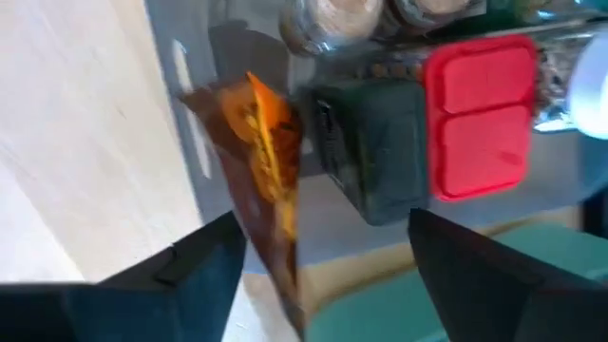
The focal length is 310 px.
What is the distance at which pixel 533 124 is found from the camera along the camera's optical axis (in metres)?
0.130

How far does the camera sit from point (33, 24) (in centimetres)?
16.0

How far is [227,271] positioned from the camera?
8.5cm

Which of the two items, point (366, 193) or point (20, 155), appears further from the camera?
point (20, 155)

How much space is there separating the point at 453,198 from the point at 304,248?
0.123 metres

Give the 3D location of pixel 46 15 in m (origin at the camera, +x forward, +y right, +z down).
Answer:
(0.160, -0.134, -0.080)

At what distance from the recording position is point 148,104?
0.181 meters

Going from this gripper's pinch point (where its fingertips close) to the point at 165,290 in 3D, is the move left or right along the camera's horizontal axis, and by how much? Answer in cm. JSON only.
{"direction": "left", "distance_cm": 3.6}

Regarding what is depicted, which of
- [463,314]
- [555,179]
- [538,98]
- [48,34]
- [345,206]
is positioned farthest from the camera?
[555,179]

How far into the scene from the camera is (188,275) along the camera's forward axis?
0.206 feet

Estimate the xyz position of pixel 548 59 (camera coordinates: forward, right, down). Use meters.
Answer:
(0.119, 0.096, -0.043)

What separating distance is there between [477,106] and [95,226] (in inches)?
8.84

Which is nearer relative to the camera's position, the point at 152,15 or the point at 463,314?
the point at 463,314

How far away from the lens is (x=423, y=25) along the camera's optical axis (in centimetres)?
13.8

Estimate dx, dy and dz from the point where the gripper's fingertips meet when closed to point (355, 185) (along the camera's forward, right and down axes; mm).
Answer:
(26, 13, -11)

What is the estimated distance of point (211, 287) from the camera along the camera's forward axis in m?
0.074

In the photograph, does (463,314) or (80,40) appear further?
(80,40)

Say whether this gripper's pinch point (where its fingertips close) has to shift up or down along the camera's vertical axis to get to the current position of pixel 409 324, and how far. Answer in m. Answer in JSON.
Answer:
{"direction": "down", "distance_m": 0.084}

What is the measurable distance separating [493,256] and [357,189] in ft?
0.224

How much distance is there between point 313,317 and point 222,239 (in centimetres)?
19.7

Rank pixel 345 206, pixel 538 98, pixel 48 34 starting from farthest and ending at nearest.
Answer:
pixel 345 206, pixel 48 34, pixel 538 98

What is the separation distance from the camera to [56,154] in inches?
7.10

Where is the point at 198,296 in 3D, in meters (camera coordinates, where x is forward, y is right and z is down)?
(0.067, -0.023, 0.028)

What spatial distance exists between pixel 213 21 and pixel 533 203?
27.7 cm

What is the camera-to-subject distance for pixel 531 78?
122 mm

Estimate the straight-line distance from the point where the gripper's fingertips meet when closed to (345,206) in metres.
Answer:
0.116

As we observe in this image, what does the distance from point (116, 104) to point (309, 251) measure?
0.521 ft
